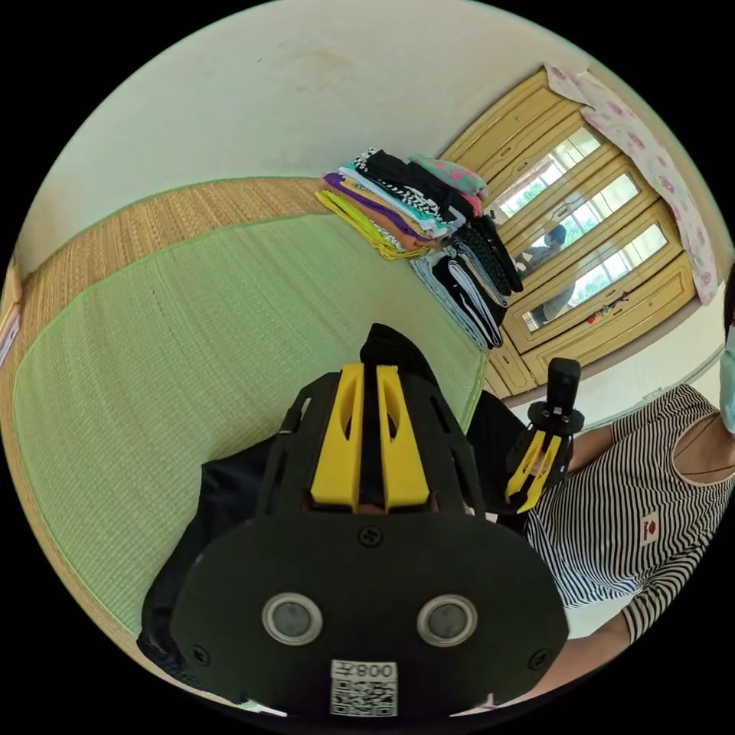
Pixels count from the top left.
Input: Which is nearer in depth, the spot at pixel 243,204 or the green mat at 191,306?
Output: green mat at 191,306
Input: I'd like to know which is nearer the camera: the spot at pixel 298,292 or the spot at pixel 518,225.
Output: spot at pixel 298,292
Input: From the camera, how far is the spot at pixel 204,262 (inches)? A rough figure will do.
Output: 13
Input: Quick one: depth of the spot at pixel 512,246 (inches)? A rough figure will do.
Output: 42
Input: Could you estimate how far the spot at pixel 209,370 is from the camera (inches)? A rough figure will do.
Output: 11
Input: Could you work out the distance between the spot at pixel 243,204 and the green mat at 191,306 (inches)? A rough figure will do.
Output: 15
